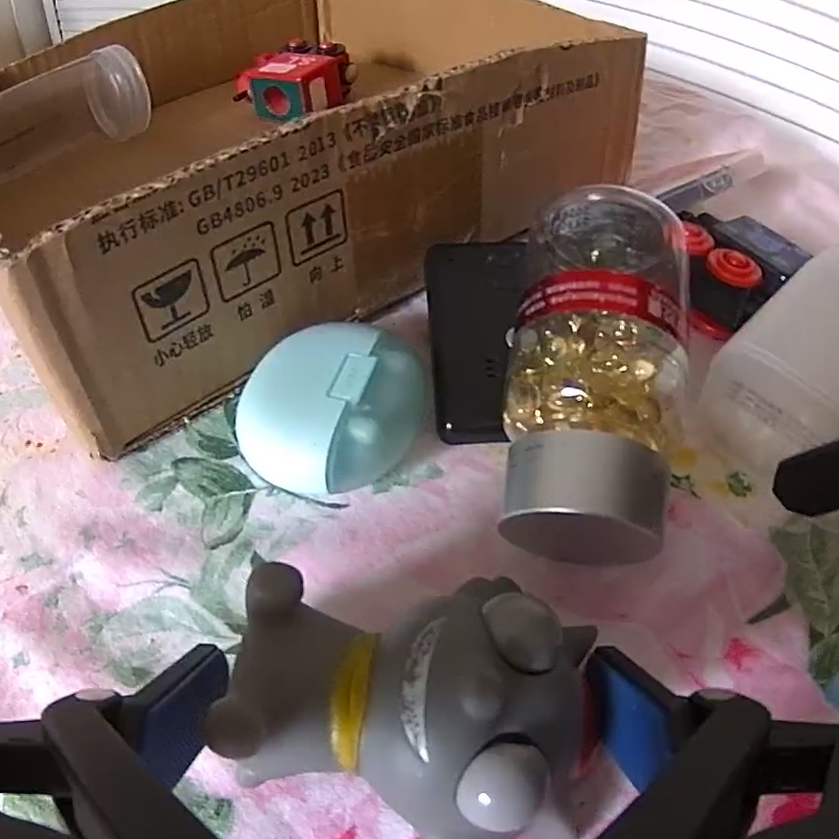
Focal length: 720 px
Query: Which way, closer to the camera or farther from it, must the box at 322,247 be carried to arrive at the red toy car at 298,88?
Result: farther
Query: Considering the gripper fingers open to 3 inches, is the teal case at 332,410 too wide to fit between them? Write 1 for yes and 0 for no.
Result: 0
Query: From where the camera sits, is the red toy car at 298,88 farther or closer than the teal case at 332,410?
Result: farther
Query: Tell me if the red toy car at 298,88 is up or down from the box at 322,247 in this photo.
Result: up
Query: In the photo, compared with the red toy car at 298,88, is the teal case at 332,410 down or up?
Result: down
